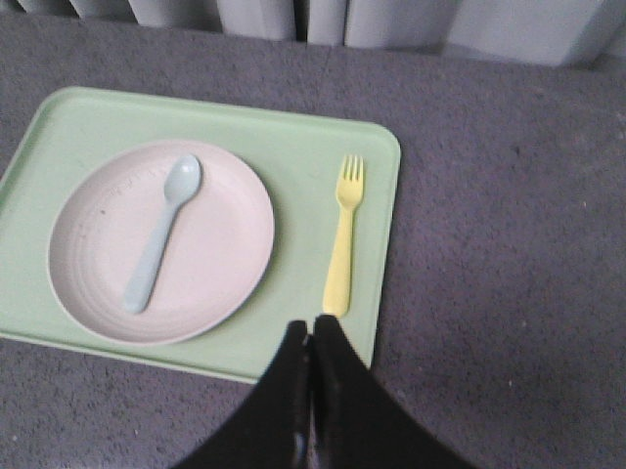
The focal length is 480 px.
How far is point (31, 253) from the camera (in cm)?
44.8
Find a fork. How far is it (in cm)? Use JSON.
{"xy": [348, 192], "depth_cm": 45.2}
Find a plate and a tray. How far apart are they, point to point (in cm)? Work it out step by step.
Plate: at (218, 251), depth ≈ 43.4 cm
Tray: at (83, 126), depth ≈ 50.2 cm
Gap across the image ≈ 19.7 cm
Depth gap = 50.2 - 43.4 = 6.8 cm
Total distance = √(gap across the image² + depth gap²) = √(19.7² + 6.8²) = 20.8 cm
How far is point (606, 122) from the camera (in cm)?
47.8
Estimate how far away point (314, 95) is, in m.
0.508
